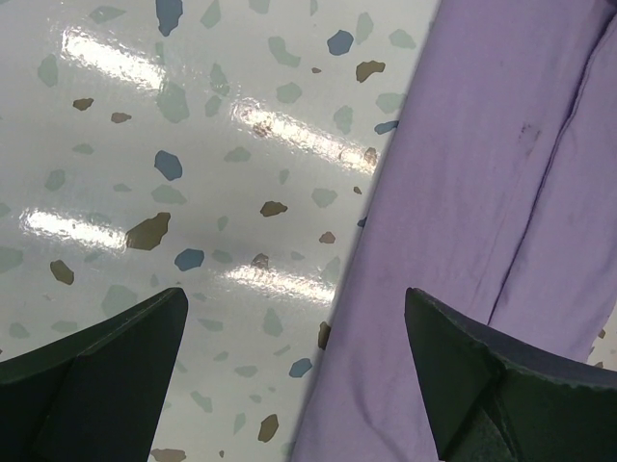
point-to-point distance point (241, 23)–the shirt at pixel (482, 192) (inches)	7.2
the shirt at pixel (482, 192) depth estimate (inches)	10.0
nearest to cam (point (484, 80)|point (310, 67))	point (310, 67)
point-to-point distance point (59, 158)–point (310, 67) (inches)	5.3
